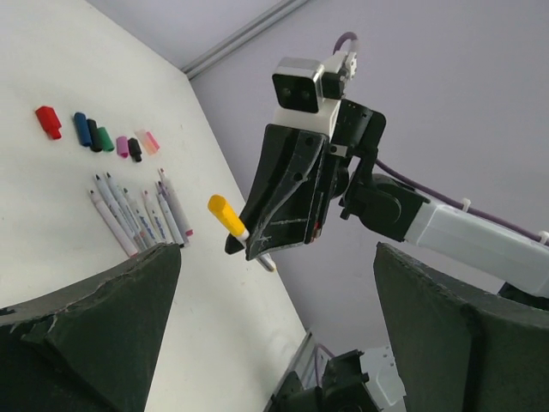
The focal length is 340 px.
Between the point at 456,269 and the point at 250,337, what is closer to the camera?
the point at 250,337

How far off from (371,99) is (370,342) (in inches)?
21.81

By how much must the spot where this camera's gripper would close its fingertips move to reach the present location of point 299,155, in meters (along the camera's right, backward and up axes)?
(0.021, -0.135, 0.063)

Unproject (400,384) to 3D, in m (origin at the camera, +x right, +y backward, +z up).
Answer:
(0.163, -0.433, -0.228)

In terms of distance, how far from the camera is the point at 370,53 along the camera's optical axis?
0.771m

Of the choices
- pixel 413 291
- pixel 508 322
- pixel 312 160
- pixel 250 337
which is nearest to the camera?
pixel 508 322

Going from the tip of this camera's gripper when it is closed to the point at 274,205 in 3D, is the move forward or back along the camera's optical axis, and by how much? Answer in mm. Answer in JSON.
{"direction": "forward", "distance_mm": 116}

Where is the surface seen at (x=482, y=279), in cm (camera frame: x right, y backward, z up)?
(42.3, -67.8, -14.2)

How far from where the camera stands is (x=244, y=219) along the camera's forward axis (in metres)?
0.263

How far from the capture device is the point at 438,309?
87mm

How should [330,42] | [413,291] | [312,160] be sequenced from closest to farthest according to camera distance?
[413,291] < [312,160] < [330,42]

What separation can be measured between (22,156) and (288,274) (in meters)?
0.614

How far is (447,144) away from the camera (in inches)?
28.29

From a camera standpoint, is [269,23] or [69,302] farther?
[269,23]

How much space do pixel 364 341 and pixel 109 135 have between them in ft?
2.207

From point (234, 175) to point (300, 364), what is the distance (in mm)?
464

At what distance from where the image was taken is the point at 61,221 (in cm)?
30.9

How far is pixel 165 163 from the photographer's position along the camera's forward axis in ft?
1.774

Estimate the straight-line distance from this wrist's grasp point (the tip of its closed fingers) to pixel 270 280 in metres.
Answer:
0.579

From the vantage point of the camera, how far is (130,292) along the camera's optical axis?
101 mm

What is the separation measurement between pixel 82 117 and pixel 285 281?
0.572 m

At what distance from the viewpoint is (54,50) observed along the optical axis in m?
0.417

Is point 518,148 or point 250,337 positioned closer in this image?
point 250,337

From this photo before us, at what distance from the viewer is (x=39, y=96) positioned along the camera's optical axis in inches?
14.12

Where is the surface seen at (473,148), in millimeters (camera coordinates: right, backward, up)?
(419, -705, 128)

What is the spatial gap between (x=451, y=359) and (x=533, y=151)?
2.552ft

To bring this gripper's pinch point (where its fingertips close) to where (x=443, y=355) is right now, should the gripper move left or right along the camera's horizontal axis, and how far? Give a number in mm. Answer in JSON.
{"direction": "right", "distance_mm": 43}
